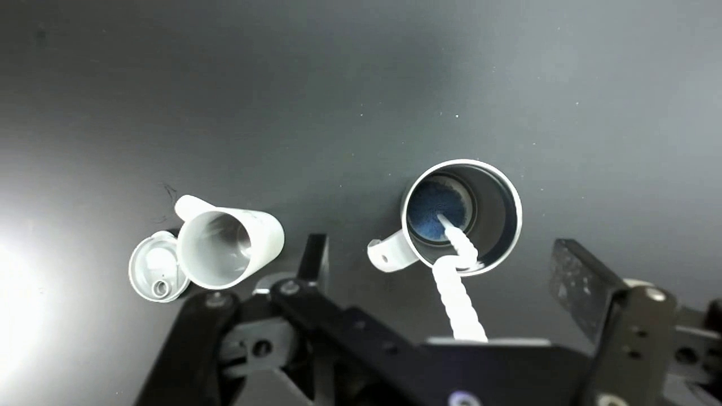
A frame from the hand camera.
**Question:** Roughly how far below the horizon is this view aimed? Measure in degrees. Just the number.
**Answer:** 84

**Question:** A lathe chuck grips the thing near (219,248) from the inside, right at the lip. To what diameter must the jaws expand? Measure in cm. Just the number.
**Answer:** 7.7

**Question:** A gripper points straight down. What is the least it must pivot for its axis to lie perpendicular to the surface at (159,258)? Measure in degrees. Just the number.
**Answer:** 3

